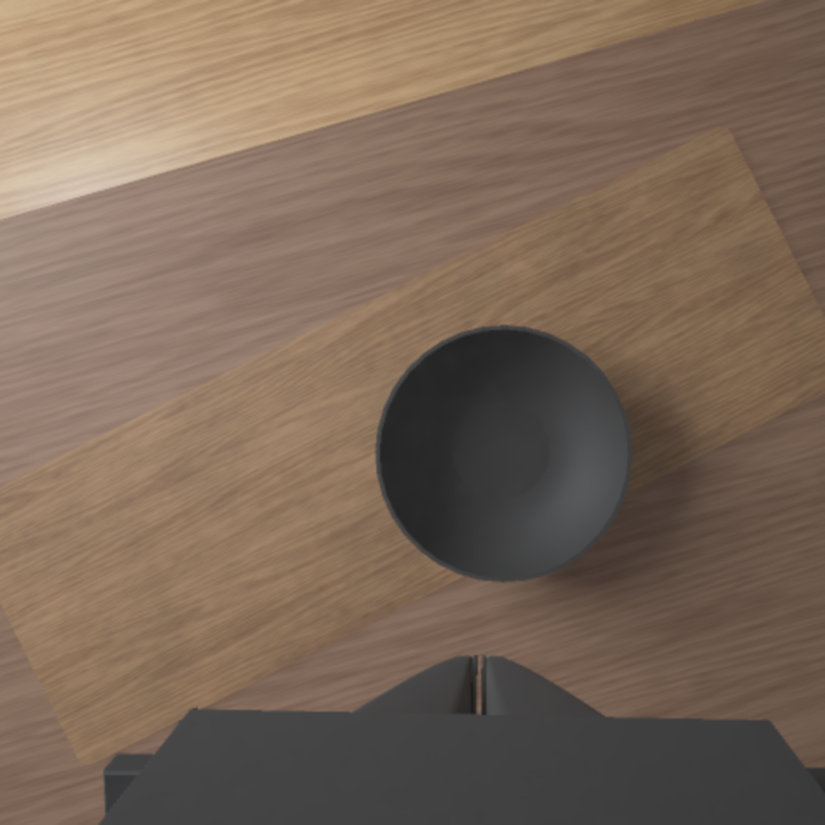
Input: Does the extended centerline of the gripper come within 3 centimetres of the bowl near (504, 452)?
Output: Yes.
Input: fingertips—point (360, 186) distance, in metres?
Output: 0.428 metres.
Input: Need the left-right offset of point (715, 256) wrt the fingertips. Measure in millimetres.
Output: Right 178 millimetres.
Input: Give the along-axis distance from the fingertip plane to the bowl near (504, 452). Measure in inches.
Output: 13.4 inches.
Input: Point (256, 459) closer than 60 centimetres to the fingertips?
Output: Yes.
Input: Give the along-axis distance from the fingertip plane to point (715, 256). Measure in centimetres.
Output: 36.5 centimetres.
